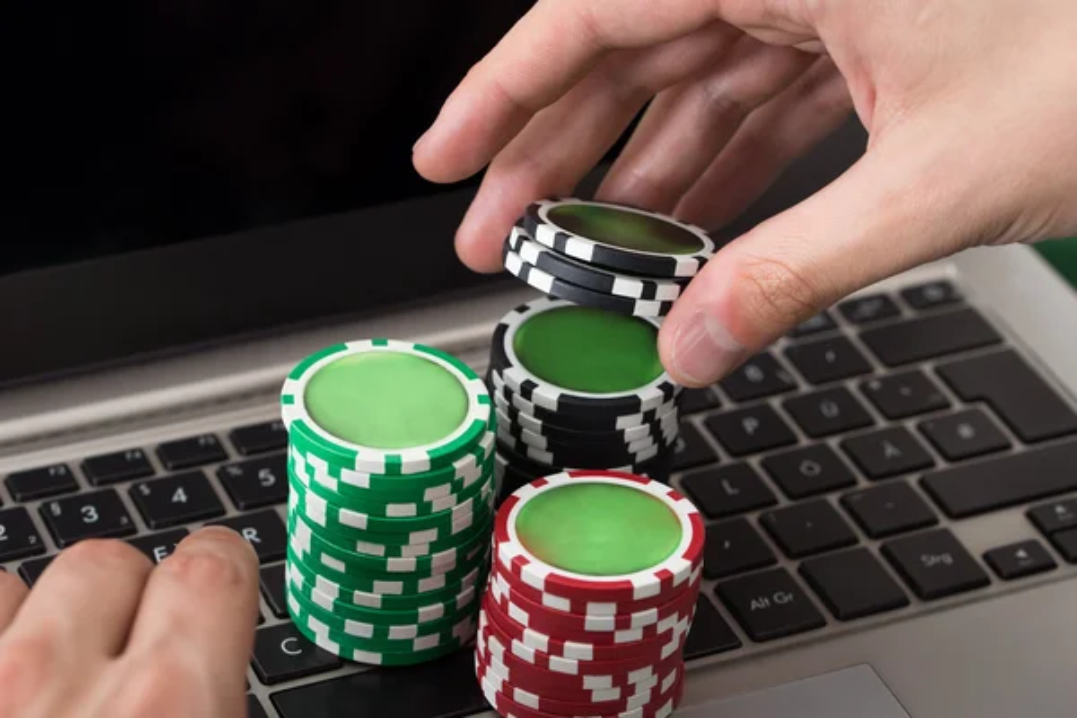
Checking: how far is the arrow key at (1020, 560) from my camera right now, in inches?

21.9 in

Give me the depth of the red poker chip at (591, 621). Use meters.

0.484 m

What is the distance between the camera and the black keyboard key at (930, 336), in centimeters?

62.0 cm

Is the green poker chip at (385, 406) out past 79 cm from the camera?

no

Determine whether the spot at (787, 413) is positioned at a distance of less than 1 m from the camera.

yes

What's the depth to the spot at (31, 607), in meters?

0.473 m

